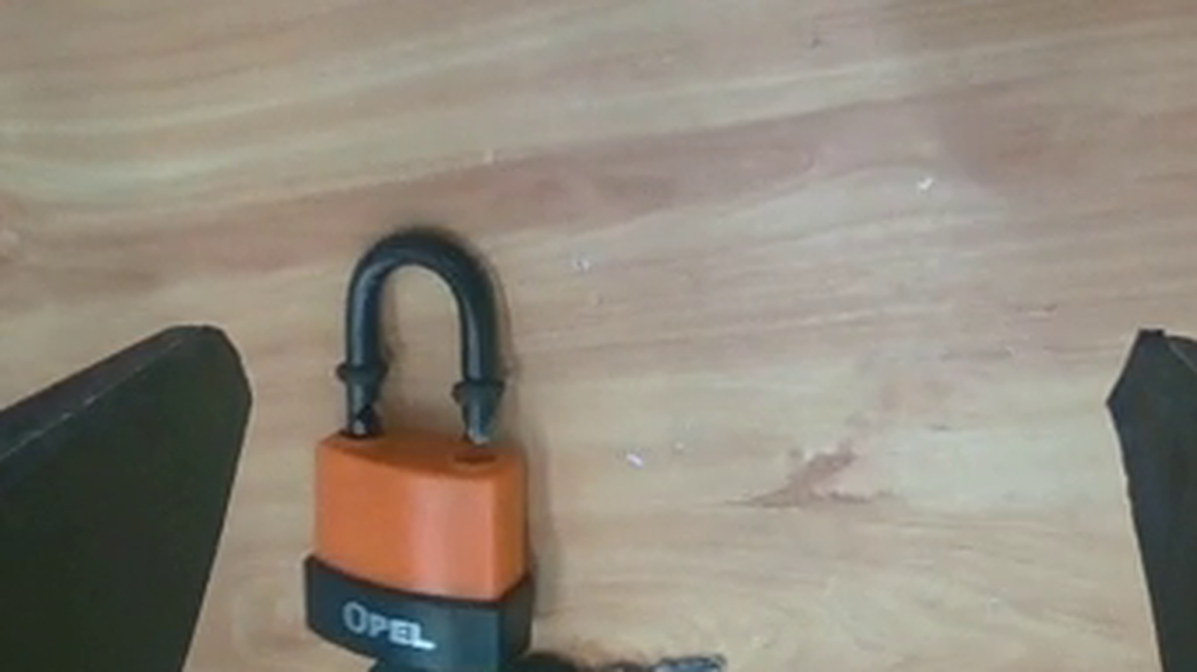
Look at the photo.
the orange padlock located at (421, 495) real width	40 millimeters
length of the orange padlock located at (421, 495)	86 millimeters
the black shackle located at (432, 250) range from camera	291 millimeters
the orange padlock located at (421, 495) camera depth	289 millimeters
